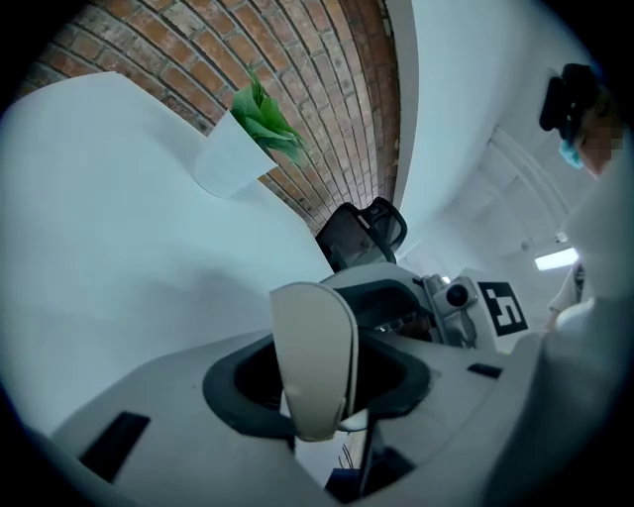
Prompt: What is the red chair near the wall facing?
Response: The chair near the wall is black, not red, and it isn't clear what it faces.

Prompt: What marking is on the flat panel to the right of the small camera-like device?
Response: A black and white square marker pattern

Prompt: Estimate the camera's range to the spot @ x=311, y=355.
Response: 7.1 cm

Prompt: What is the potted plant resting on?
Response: The potted plant is on a white table.

